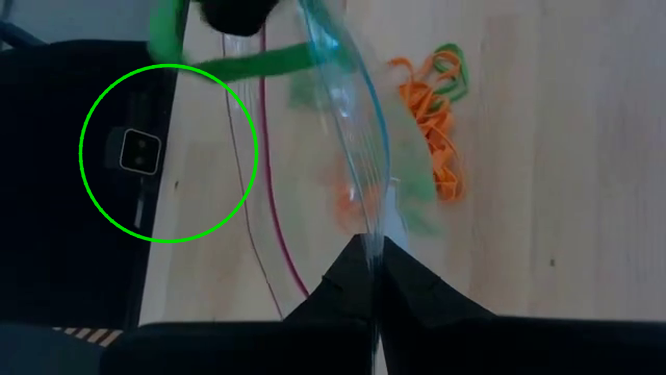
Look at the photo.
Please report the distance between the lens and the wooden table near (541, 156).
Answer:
266 mm
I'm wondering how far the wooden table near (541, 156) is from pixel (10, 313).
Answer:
641 mm
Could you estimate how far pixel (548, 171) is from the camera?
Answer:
263 mm
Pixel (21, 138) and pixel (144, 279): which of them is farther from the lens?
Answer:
pixel (21, 138)
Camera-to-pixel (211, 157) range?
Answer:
367 mm
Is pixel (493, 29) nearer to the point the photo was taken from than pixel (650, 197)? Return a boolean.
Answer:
false
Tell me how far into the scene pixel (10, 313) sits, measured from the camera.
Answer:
437 mm
